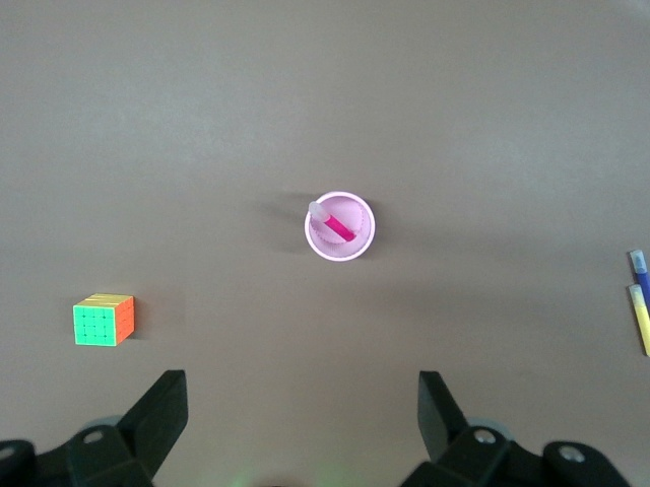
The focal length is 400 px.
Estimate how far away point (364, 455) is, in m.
0.677
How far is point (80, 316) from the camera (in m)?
0.560
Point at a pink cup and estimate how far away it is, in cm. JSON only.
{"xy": [366, 228], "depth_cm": 55.0}
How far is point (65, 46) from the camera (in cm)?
54.8
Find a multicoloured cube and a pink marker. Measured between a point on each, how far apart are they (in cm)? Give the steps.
Multicoloured cube: at (104, 321), depth ≈ 56.1 cm
Pink marker: at (340, 226), depth ≈ 54.9 cm
Difference across the image ≈ 36.5 cm
Depth difference = 56.1 - 54.9 = 1.2 cm
Total distance = √(difference across the image² + depth difference²) = √(36.5² + 1.2²) = 36.5 cm
